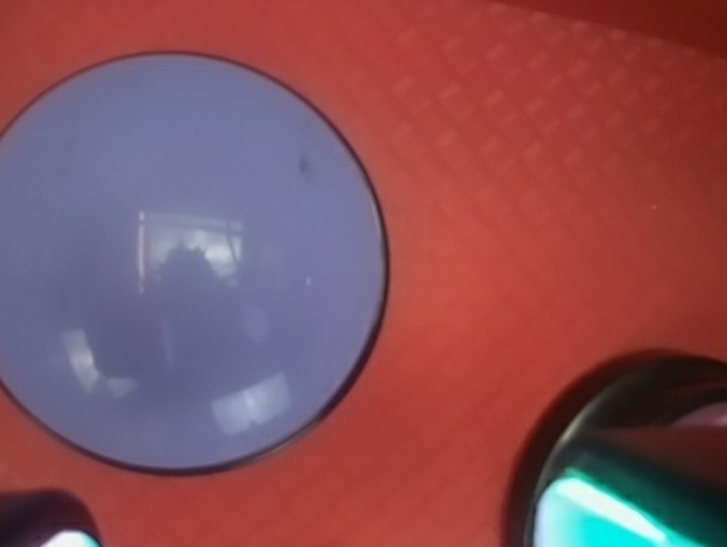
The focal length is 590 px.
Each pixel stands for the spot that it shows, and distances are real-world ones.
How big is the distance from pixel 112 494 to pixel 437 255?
97mm

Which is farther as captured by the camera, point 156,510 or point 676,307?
point 676,307

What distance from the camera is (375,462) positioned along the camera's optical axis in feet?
0.474

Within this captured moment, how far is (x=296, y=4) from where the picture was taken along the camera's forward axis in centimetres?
13.8

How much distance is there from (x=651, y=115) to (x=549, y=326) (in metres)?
0.066

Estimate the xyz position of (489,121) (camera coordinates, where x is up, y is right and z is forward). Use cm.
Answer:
(3.9, 3.2, 15.1)

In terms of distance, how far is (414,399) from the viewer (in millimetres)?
147

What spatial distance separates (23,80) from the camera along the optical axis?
12.2 centimetres

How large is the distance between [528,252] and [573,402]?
0.043 meters

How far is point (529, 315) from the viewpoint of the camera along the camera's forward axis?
15.5 centimetres

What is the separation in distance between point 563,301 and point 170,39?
11.7 cm

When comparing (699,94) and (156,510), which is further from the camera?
(699,94)

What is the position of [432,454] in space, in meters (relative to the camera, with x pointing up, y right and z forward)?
(-0.046, 0.018, 0.149)

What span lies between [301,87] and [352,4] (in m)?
0.024

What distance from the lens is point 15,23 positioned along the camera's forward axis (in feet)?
0.399

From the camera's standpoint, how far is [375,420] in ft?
0.474

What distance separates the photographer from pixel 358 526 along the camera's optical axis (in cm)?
14.3

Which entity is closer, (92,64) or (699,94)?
(92,64)

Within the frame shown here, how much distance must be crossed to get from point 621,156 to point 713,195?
0.111 ft

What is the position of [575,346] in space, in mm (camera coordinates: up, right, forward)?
(-20, 58, 160)

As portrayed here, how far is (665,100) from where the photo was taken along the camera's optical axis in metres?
0.166
